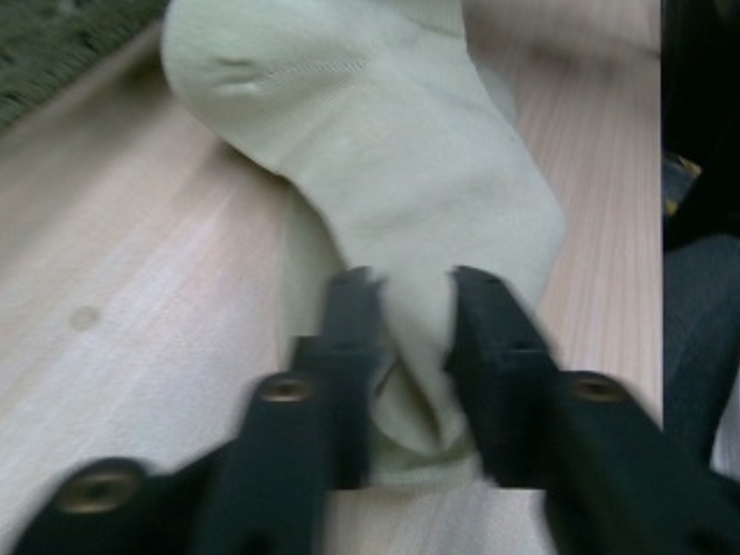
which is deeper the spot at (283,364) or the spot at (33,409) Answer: the spot at (283,364)
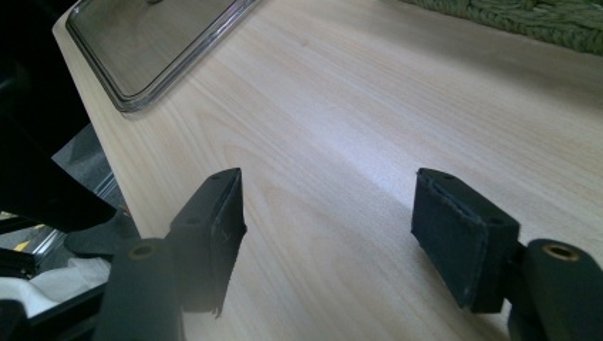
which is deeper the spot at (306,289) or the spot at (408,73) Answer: the spot at (408,73)
